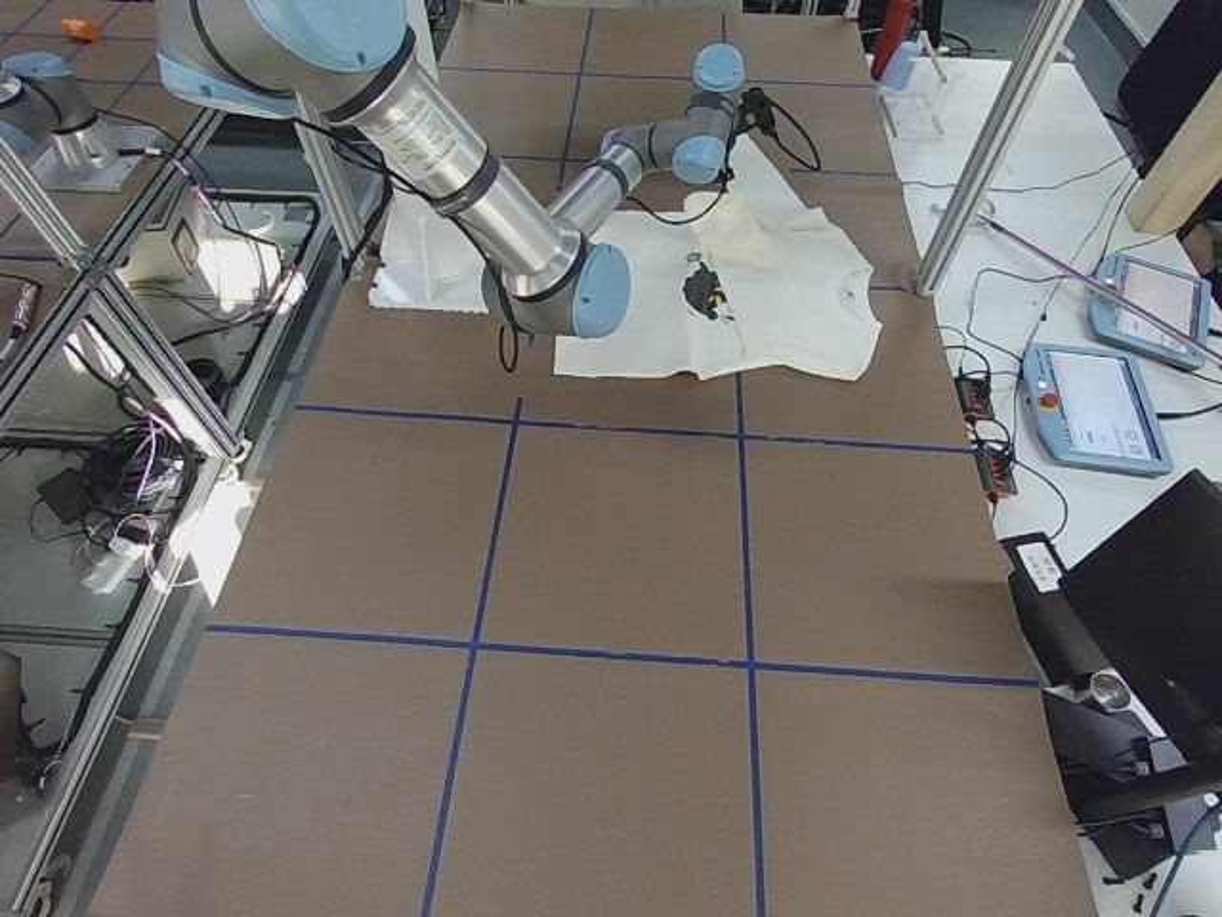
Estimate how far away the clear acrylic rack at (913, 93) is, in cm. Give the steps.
True span ≈ 23.7 cm
Edges: (913, 48), (913, 138)
Span in the image = 138 − 48 = 90 px
Focal length ≈ 710 px
Depth = focal length × true span / span in the image = 710 × 23.7 / 90 = 187.0 cm
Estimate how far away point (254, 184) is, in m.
3.037
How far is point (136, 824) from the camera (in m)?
0.886
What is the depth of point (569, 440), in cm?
122.6
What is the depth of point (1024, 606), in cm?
108.2
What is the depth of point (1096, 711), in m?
1.029
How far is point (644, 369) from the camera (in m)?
1.314
